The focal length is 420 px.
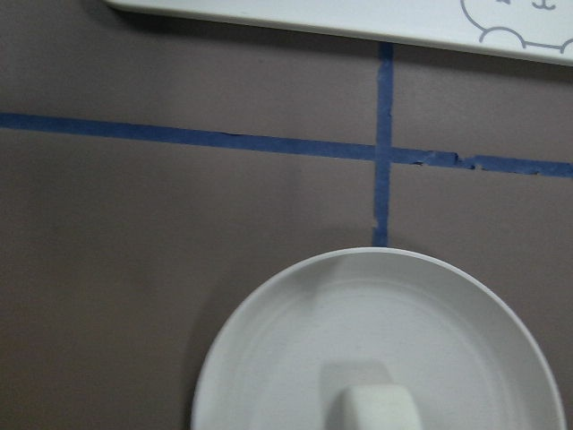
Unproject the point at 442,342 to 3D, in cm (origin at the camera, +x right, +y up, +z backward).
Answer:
(9.3, -7.5, -24.8)

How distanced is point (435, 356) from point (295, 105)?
0.580 ft

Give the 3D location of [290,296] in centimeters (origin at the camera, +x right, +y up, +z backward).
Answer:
(0.2, -4.6, -23.9)

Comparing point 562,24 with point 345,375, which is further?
point 562,24

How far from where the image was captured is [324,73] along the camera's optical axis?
271 millimetres

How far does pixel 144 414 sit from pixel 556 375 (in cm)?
24.7

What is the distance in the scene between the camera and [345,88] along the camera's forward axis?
0.886ft

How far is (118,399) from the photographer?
241 mm

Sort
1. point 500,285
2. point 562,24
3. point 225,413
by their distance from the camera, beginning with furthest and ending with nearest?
point 562,24 > point 500,285 > point 225,413

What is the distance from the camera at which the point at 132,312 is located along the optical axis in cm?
24.8

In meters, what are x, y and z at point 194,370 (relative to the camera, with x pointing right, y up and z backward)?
(-0.054, -0.090, -0.245)

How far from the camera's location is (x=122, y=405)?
0.791 feet

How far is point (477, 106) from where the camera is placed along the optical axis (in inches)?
10.68

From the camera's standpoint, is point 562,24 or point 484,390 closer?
point 484,390

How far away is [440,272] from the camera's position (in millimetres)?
233

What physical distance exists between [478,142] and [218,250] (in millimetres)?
180

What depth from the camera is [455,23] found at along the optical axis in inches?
10.84

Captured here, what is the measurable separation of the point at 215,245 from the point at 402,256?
0.362 ft

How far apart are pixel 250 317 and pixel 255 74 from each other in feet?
0.500

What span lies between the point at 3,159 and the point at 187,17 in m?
0.146

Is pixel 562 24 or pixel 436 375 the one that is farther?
pixel 562 24

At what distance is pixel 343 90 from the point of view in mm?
270

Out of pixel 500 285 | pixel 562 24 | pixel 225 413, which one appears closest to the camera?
pixel 225 413
